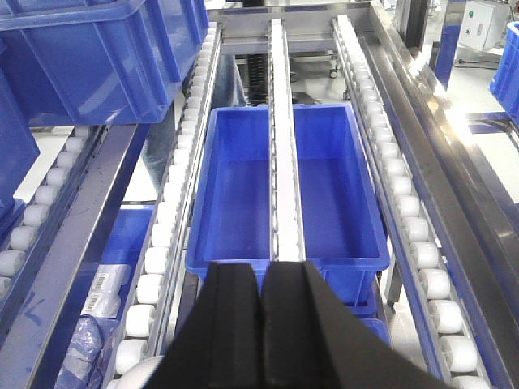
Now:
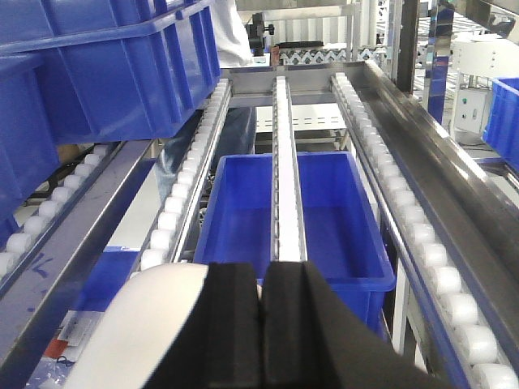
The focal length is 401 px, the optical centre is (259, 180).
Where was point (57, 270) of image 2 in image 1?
[51, 315]
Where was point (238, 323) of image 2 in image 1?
on the gripper
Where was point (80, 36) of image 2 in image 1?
[45, 18]
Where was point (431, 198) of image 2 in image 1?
[435, 195]
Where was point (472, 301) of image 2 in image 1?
[472, 347]
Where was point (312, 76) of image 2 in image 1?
[311, 18]
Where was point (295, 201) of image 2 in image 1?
[294, 209]
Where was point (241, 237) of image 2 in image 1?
[235, 195]
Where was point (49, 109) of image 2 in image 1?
[20, 94]
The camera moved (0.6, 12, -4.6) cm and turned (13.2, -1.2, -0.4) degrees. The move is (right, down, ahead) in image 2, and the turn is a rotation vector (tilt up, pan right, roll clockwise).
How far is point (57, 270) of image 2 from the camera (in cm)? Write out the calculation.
Same point in image 1: (51, 315)
Lens distortion: small
Corrected for the turn = (51, 315) rotated by (-13.2, 1.2, 0.4) degrees = (37, 425)
Disparity in y = 425 - 270 = 155 px
Pixels from centre = 425 - 180 = 245 px
Depth = (focal length × move down - pixels from centre × move ahead) / disparity = (401 × 12 - 245 × (-4.6)) / 155 = (4812 - (-1127)) / 155 = 5939 / 155 = 38.3 cm
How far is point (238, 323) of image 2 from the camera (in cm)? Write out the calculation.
Same point in image 1: it moves with the camera, so can't triangulate
Depth ≈ 8.3 cm
